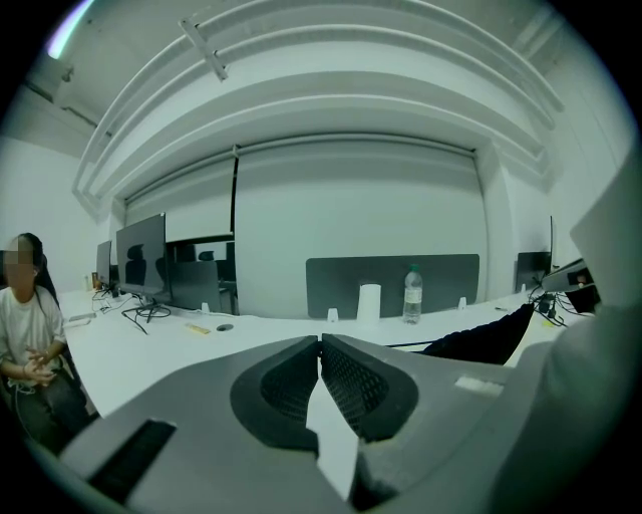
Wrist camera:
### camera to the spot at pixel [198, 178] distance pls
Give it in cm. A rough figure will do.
91

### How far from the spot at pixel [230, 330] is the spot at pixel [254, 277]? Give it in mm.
419

